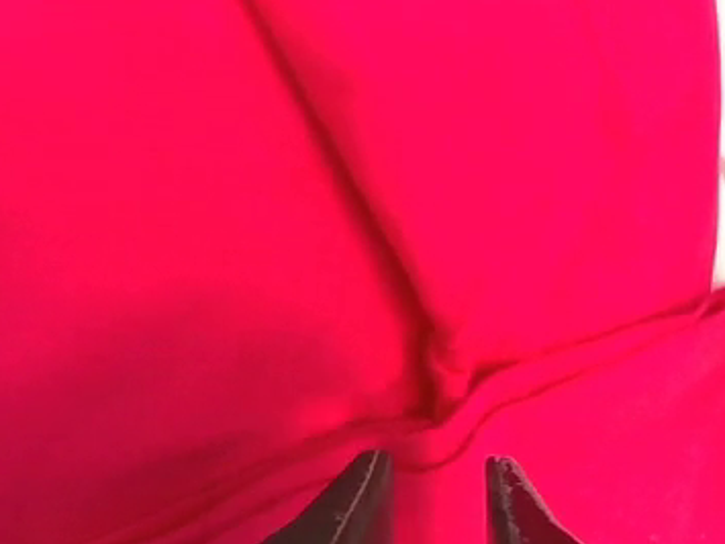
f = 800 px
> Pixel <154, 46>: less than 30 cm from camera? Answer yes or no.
Yes
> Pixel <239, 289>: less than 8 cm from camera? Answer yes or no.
No
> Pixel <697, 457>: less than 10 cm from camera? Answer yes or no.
No
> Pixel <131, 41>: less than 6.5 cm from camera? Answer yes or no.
No
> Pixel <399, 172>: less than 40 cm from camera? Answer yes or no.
Yes
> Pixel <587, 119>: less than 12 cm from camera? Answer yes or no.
No
